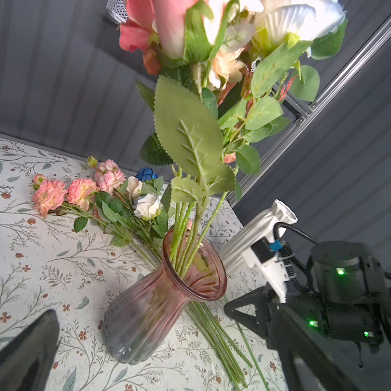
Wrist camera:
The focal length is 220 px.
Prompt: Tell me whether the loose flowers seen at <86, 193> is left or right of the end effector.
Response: left

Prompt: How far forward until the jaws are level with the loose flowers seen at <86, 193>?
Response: 0.381 m

